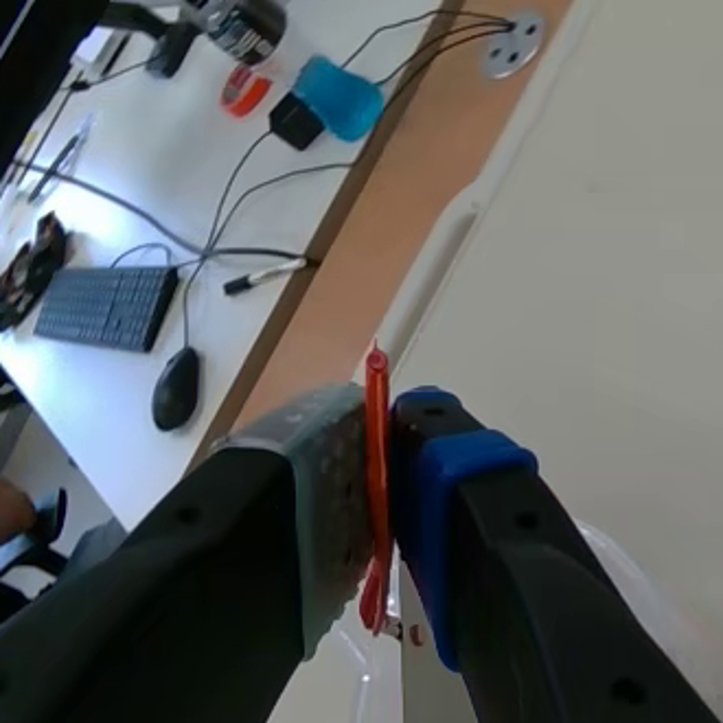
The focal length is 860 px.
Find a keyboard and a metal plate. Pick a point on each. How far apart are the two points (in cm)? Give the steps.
Keyboard: at (95, 305), depth: about 120.3 cm
Metal plate: at (513, 51), depth: about 81.9 cm
Gap across the image: about 60.3 cm
Depth gap = 120.3 - 81.9 = 38.4 cm
Distance = sqrt(gap across the image^2 + depth gap^2) = sqrt(60.3^2 + 38.4^2) = 71.5 cm
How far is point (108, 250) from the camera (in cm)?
127.1
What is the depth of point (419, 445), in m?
0.112
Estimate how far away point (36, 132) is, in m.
1.782
